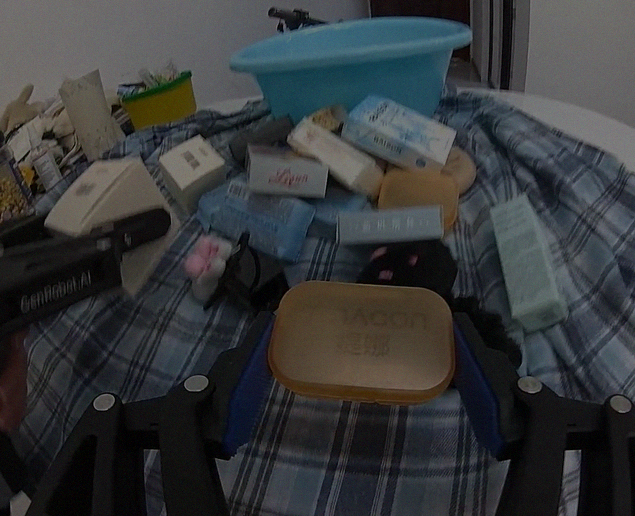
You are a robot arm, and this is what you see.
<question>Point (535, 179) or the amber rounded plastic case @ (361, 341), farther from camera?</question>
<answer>Point (535, 179)</answer>
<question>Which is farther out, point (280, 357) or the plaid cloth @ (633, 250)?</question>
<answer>The plaid cloth @ (633, 250)</answer>
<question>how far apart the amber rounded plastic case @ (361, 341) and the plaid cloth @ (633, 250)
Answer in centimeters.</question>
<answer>Roughly 24.7 centimeters</answer>
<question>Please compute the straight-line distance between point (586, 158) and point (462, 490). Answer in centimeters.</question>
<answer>Roughly 33.8 centimeters</answer>
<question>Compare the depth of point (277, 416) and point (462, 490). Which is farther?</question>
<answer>Point (277, 416)</answer>
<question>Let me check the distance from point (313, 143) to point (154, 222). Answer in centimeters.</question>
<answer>Roughly 13.6 centimeters</answer>
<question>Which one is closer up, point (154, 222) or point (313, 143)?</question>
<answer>Point (154, 222)</answer>
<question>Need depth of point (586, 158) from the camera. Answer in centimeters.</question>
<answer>Roughly 25.8 centimeters</answer>
